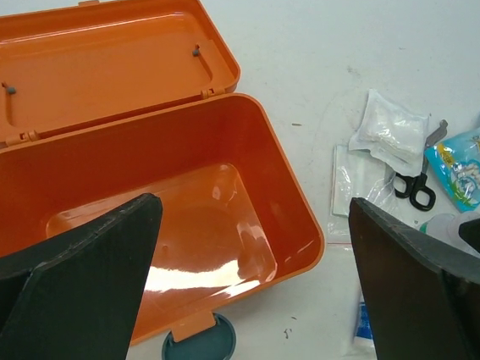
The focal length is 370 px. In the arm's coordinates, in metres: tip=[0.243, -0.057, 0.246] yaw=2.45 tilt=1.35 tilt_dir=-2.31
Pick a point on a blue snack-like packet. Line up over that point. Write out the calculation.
Blue snack-like packet: at (475, 158)
Where the gripper would land: (211, 283)
Gap right in the picture ≈ 0.320 m
Gap up in the picture ≈ 0.158 m
Picture right, in the arm's axes = (cos(yaw), sin(yaw)) = (cos(2.45), sin(2.45)) = (-0.770, 0.638)
Picture up, in the arm's axes = (-sin(yaw), cos(yaw)) = (-0.638, -0.770)
Move = gap right × picture right + gap up × picture up = 0.320 × (-0.770, 0.638) + 0.158 × (-0.638, -0.770) = (-0.347, 0.083) m
Target = tip + move = (0.243, -0.057) + (-0.347, 0.083) = (-0.104, 0.026) m
Distance to move = √((-0.347)² + 0.083²) = 0.357 m
Lined up before moving (within 0.02 m)? 0.357 ≥ 0.02, so no
